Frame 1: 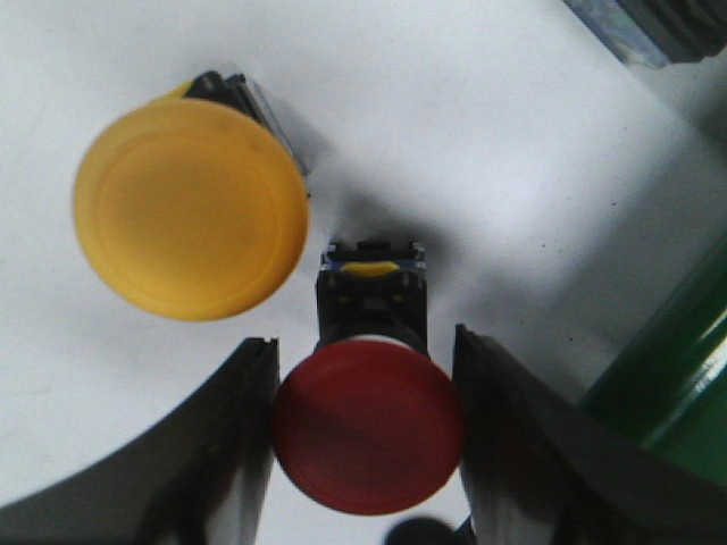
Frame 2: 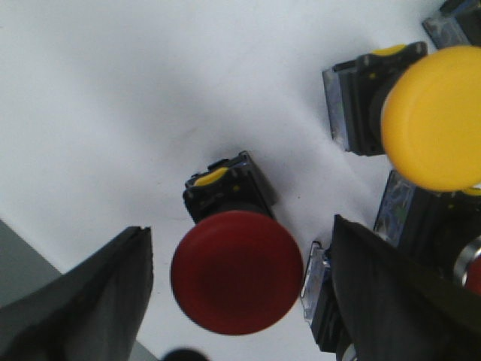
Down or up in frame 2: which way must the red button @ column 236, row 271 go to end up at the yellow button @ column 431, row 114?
Up.
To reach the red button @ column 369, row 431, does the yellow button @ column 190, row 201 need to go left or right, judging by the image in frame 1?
Right.
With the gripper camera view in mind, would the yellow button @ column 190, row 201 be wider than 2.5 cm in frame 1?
Yes.
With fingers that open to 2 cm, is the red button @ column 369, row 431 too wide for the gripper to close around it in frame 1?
Yes.
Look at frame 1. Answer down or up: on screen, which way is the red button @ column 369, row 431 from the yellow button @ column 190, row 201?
Down.
